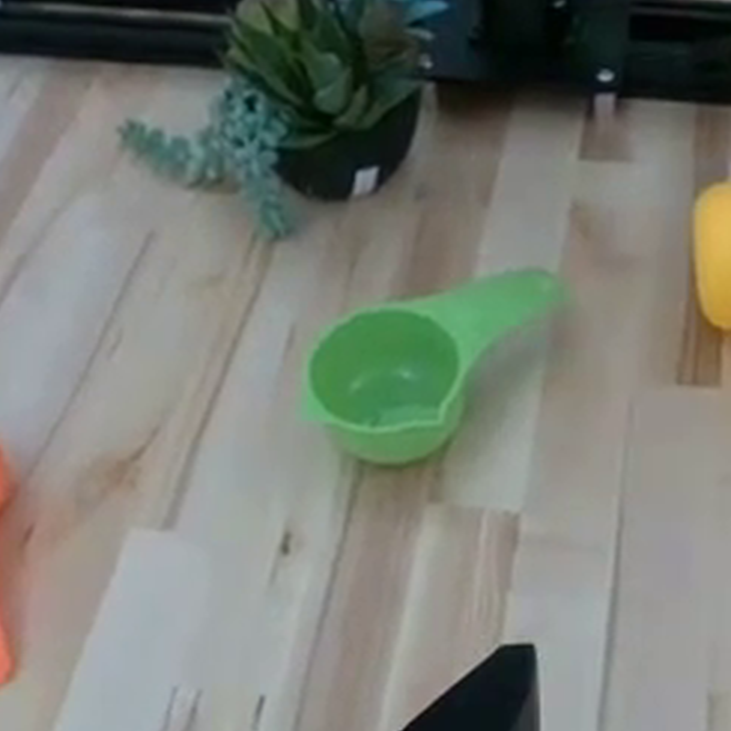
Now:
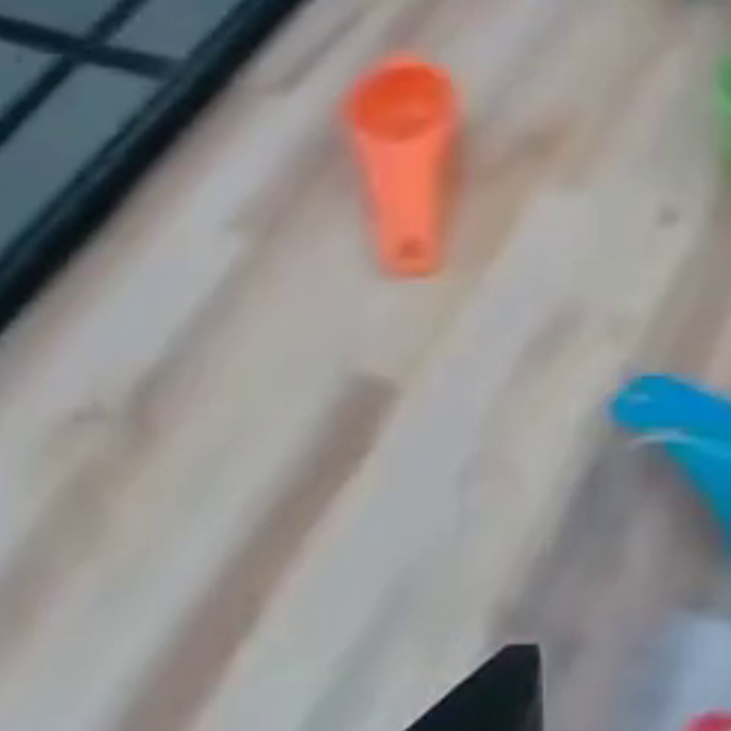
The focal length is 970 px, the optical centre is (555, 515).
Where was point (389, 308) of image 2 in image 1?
out of view
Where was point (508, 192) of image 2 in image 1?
[90, 545]
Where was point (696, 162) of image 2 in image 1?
[311, 463]
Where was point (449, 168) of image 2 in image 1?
[1, 534]
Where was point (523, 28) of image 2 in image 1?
[77, 309]
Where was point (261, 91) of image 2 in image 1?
out of view
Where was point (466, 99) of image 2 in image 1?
[11, 431]
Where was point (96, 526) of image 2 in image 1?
out of view
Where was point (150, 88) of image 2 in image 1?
out of view
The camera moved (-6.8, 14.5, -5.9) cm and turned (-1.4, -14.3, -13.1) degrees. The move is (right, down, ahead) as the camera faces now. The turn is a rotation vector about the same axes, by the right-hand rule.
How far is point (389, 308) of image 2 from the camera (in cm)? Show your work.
Same point in image 1: out of view, so can't triangulate
Estimated depth: about 50.0 cm
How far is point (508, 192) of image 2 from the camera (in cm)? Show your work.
Same point in image 1: (90, 545)
Lens distortion: small
Corrected for the turn = (90, 545) rotated by (1.4, 14.3, 13.1) degrees = (366, 448)
Shift in y = 448 - 192 = 256 px
Pixels from centre = 448 - 515 = -67 px
Depth = (focal length * move down - pixels from centre * move ahead) / shift = (970 * 14.5 - (-67) * (-5.9)) / 256 = (14065 - 395.3) / 256 = 13669.7 / 256 = 53.4 cm
